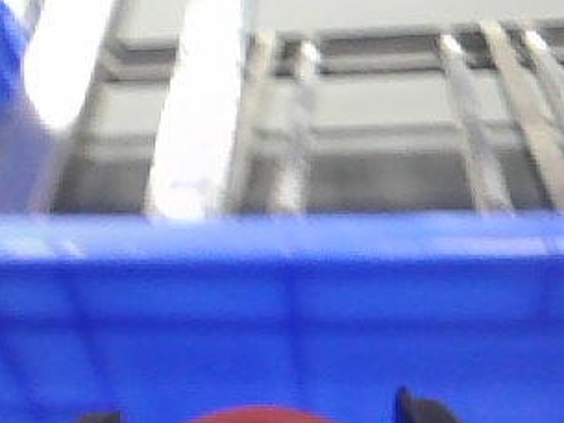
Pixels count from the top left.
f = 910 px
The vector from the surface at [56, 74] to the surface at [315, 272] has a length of 0.355 m.
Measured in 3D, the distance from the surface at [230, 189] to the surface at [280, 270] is 0.267 m.
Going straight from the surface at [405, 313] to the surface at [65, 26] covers 0.409 m.
